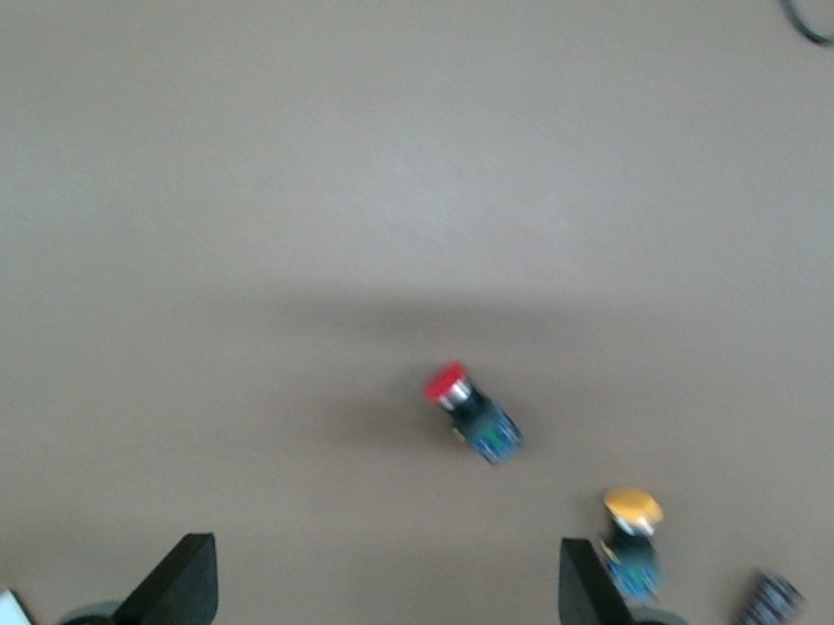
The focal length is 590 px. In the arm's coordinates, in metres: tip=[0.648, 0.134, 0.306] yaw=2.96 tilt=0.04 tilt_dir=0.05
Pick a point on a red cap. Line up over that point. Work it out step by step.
Red cap: pixel (436, 389)
Spot straight below the gripper: (428, 366)
Offset right in the image ≈ 0.007 m
Offset up in the image ≈ -0.015 m
Image right, in the arm's axes = (cos(yaw), sin(yaw)) = (cos(2.96), sin(2.96)) = (-0.984, 0.181)
Image up, in the arm's axes = (-sin(yaw), cos(yaw)) = (-0.181, -0.984)
Move = offset right × image right + offset up × image up = 0.007 × (-0.984, 0.181) + (-0.015) × (-0.181, -0.984) = (-0.004, 0.016) m
Target = tip + move = (0.648, 0.134) + (-0.004, 0.016) = (0.644, 0.150) m
Distance to move = √((-0.004)² + 0.016²) = 0.016 m
Lined up to begin with (within 0.02 m)? 0.016 < 0.02, so yes
